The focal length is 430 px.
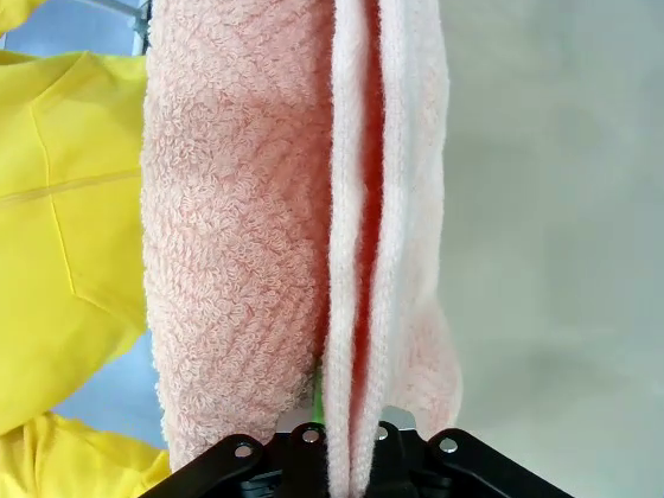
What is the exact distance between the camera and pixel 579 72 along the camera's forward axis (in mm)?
396

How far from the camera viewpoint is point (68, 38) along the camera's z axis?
75.77 inches

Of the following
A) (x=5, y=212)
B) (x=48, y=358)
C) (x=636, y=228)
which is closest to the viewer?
(x=5, y=212)

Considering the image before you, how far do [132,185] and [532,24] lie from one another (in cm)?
47.9

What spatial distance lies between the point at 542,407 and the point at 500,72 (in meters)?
0.395

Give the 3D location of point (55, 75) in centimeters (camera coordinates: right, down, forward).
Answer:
(-29.4, -18.6, 36.4)

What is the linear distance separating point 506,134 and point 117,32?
2063 mm

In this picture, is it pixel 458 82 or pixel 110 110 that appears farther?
pixel 458 82

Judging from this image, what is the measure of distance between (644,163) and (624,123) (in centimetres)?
4.9

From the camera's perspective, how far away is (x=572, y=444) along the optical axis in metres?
0.439

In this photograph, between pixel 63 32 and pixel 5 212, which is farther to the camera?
pixel 63 32

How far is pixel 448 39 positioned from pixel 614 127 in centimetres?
21.3

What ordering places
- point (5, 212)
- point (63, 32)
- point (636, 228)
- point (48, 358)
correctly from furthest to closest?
point (63, 32), point (636, 228), point (48, 358), point (5, 212)

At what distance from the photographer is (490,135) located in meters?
0.444

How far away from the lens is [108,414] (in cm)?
210.5

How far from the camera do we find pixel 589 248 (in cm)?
41.6

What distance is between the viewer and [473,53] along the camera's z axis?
0.438m

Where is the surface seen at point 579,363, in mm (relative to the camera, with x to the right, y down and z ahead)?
(287, 131, 431)

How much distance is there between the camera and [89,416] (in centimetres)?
218.9

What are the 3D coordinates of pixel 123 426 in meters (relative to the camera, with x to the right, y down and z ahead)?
(-1.171, 0.972, 2.066)

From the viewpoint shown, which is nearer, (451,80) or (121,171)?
(121,171)

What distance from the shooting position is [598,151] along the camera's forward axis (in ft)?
1.314

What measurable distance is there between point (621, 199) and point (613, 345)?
0.168 m
